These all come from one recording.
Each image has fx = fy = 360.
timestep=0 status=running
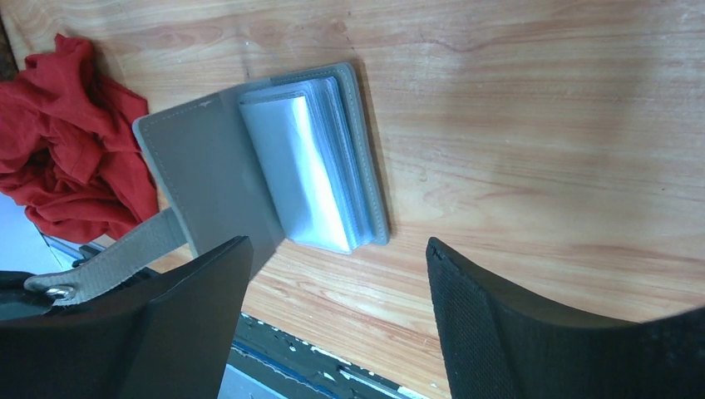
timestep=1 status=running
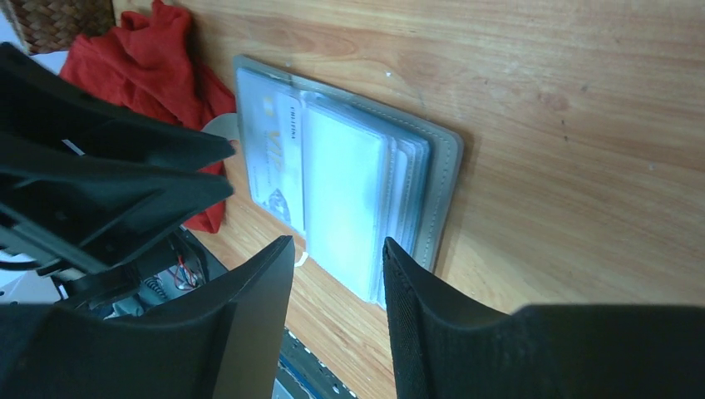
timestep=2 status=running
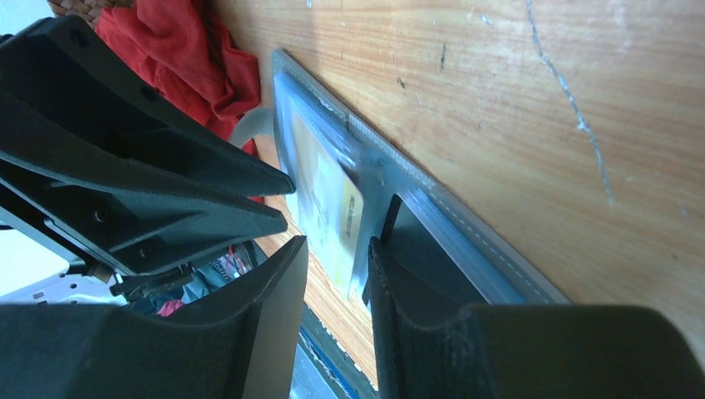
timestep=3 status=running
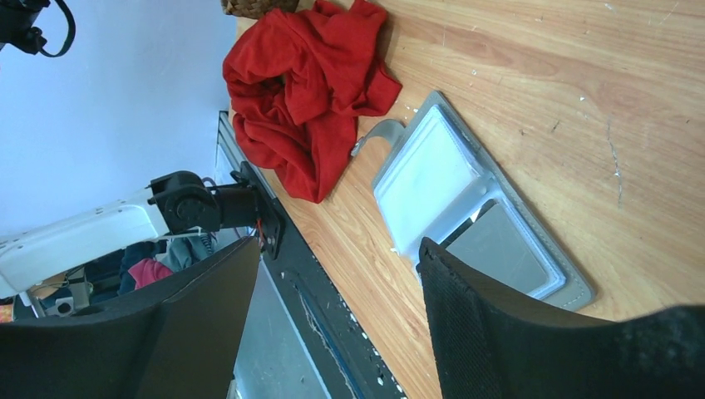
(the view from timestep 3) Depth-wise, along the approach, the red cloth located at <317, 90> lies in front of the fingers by 21.5 centimeters.
